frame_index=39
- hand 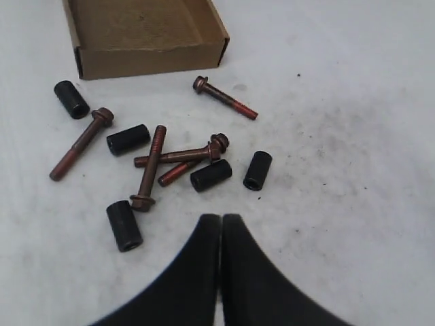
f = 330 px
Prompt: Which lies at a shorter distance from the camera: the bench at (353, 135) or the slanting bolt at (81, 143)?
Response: It looks like the slanting bolt is nearer.

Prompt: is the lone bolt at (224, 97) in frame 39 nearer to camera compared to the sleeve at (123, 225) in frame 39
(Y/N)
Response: N.

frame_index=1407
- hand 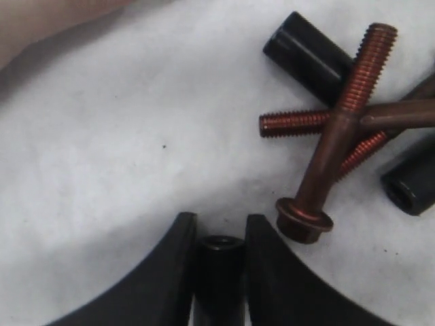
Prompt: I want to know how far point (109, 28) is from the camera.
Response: 12.0cm from the camera.

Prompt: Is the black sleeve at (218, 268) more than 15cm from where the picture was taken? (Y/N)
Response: N.

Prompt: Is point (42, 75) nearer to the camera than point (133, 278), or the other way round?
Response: point (133, 278)

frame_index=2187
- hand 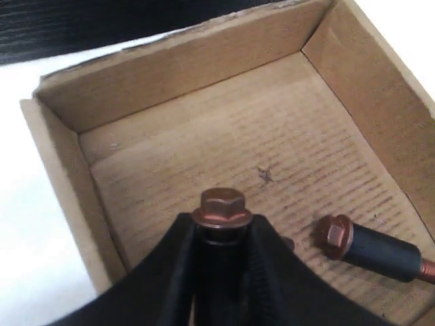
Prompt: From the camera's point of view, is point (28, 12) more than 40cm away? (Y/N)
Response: N.

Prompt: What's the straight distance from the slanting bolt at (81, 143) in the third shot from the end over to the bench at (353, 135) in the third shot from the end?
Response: It's about 27.1cm.

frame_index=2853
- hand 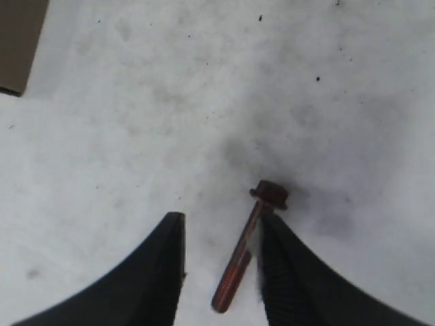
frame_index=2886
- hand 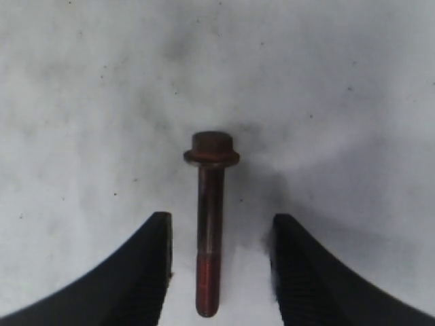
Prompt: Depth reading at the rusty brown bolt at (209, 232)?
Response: That's 12.8cm.

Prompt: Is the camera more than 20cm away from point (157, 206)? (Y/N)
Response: N.

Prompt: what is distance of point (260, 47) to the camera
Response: That's 11.9cm.

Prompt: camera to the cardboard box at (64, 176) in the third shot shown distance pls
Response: Close to 11.2cm.

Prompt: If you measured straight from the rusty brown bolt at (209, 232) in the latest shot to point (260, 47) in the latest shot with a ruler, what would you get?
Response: Roughly 7.1cm in a straight line.

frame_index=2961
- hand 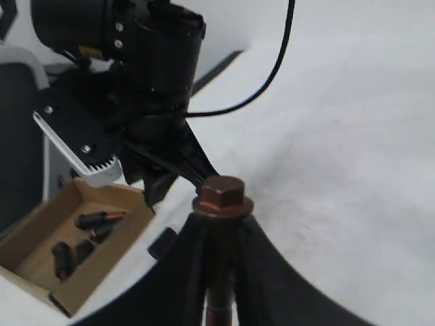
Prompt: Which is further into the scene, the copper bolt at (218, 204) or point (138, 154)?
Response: Point (138, 154), I'd say.

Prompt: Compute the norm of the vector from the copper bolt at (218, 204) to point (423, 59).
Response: They're about 61.3cm apart.

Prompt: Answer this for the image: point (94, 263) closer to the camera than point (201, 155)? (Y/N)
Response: N.

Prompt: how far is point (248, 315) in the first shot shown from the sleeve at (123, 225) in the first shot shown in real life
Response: Somewhere around 19.7cm.

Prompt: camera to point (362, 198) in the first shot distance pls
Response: I'd say 31.6cm.

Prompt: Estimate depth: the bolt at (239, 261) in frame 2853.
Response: The camera is 17.3cm from the bolt at (239, 261) in frame 2853.

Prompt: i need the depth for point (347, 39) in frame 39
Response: The depth is 46.8cm.

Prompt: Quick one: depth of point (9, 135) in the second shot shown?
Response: I'd estimate 11.7cm.

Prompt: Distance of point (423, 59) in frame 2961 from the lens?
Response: Around 57.6cm.

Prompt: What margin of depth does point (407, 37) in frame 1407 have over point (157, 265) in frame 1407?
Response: 4.7cm, approximately.

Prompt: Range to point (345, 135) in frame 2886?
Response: Roughly 11.5cm from the viewpoint.

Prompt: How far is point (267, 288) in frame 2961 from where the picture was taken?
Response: Roughly 7.2cm from the viewpoint.

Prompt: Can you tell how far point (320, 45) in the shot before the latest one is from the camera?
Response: Approximately 11.3cm.

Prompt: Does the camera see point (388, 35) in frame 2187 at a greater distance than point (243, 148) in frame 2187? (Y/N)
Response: Y.

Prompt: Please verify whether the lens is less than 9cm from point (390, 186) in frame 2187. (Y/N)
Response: N.

